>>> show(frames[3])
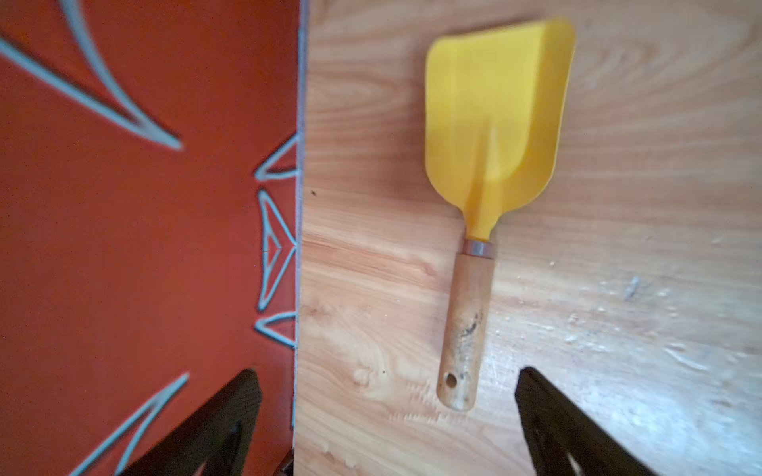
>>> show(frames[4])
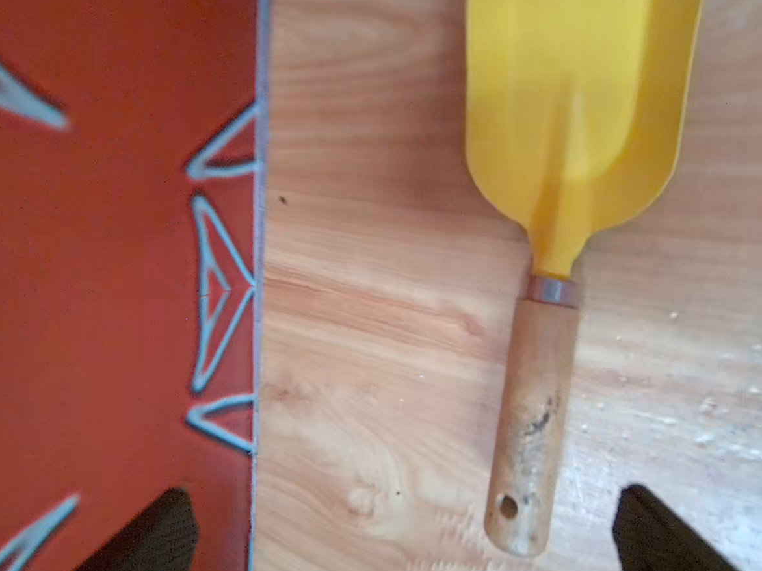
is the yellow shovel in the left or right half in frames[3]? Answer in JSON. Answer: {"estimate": "right"}
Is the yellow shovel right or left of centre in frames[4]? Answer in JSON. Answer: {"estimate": "right"}
